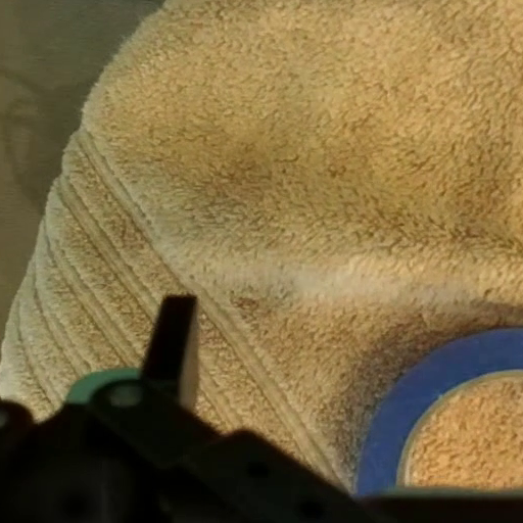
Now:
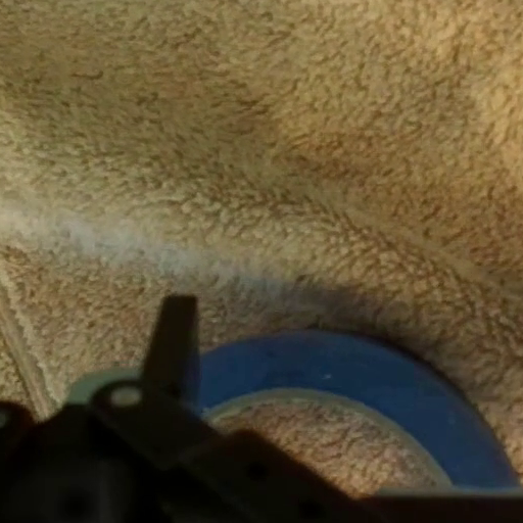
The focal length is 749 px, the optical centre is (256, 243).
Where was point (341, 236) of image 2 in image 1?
[518, 255]
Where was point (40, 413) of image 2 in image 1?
[285, 421]
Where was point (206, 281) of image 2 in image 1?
[407, 303]
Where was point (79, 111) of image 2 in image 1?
[291, 188]
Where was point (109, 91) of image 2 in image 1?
[308, 169]
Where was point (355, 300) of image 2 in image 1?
out of view
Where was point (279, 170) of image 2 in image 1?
[453, 212]
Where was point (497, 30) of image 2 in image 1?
out of view
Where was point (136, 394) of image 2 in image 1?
on the gripper
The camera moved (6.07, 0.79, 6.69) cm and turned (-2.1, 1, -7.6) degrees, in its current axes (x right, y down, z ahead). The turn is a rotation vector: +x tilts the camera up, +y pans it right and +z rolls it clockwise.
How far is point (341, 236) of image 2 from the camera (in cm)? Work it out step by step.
Same point in image 1: (518, 255)
Lens distortion: small
Corrected for the turn = (518, 255) rotated by (2.1, -1, 7.6) degrees = (501, 261)
Disparity in x = 501 − 341 = 160 px
Pixels from centre = 501 − 256 = 245 px
Depth = (focal length × move right − pixels from centre × move ahead) / disparity = (749 × 6.07 − 245 × 6.69) / 160 = (4546.43 − 1639.05) / 160 = 2907.38 / 160 = 18.2 cm
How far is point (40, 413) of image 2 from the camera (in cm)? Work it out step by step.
Same point in image 1: (285, 421)
Lens distortion: small
Corrected for the turn = (285, 421) rotated by (2.1, -1, 7.6) degrees = (250, 394)
Disparity in x = 250 − 40 = 210 px
Pixels from centre = 250 − 256 = -6 px
Depth = (focal length × move right − pixels from centre × move ahead) / disparity = (749 × 6.07 − (-6) × 6.69) / 210 = (4546.43 − (-40.14)) / 210 = 4586.57 / 210 = 21.8 cm
